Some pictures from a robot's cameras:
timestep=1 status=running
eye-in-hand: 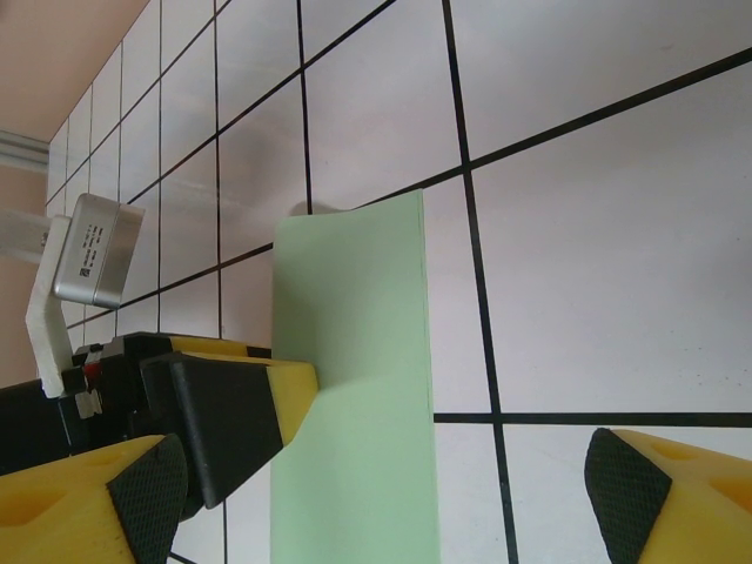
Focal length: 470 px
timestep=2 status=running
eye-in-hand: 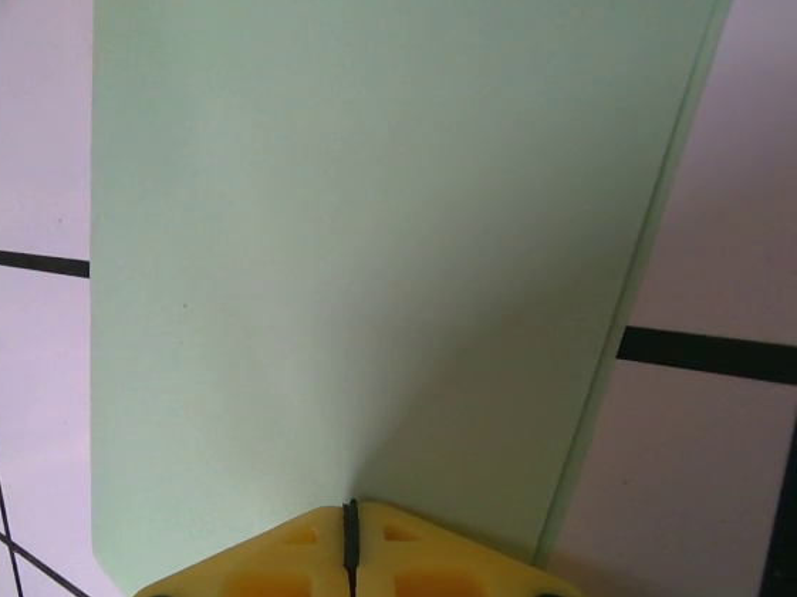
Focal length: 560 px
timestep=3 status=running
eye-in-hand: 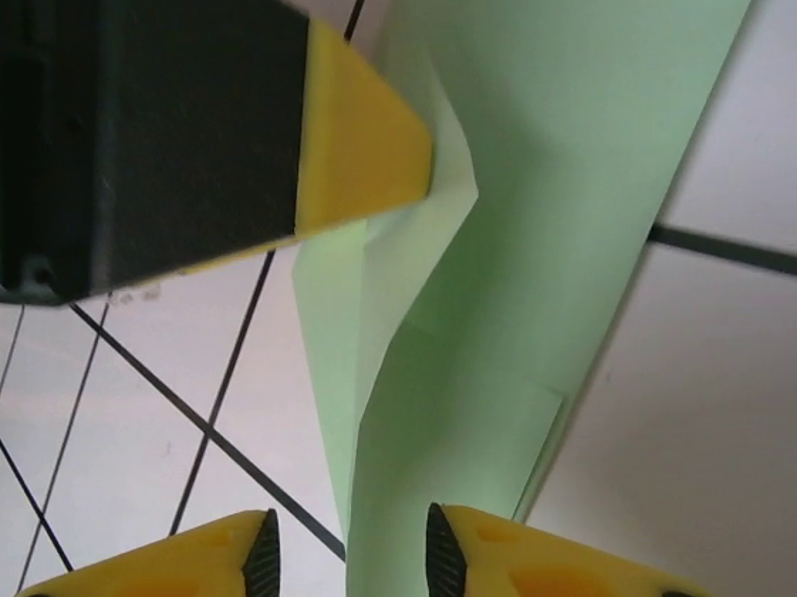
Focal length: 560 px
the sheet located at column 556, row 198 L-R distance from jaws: 0.046 meters right.
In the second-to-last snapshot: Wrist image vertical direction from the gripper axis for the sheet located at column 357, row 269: Up.
